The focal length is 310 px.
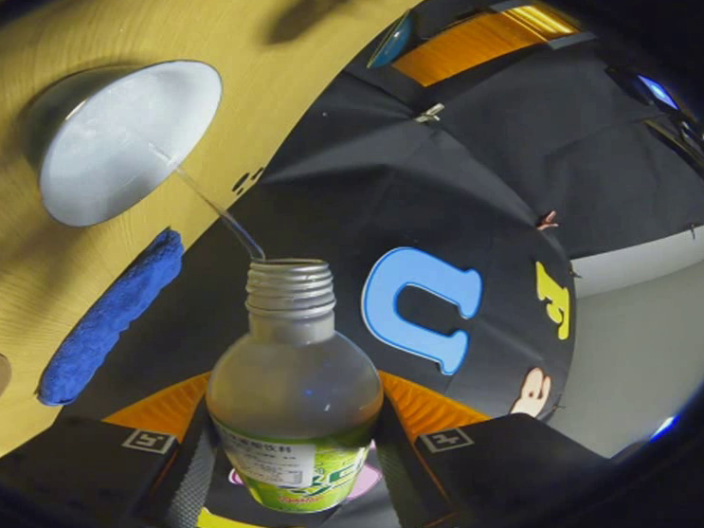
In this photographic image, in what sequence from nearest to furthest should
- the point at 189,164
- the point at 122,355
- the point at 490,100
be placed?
the point at 189,164, the point at 122,355, the point at 490,100

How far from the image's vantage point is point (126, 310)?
0.281m

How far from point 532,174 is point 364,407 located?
752 mm

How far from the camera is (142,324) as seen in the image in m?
0.442

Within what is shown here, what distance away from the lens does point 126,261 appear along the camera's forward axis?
0.862 ft

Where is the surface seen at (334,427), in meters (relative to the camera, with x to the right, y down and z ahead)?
(-0.003, 0.056, 0.078)

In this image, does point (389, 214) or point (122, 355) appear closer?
point (122, 355)

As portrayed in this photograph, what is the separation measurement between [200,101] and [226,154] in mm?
271

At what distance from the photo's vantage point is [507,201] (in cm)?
62.6

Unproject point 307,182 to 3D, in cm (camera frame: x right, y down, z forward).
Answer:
(-9.0, -19.7, 61.4)

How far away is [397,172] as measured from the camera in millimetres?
614

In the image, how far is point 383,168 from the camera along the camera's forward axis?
0.613 meters

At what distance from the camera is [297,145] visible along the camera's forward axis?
1.994ft

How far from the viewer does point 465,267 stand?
63.4 centimetres

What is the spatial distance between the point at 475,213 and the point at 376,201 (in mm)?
227

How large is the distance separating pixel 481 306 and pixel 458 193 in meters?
0.287

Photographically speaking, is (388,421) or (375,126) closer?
(388,421)
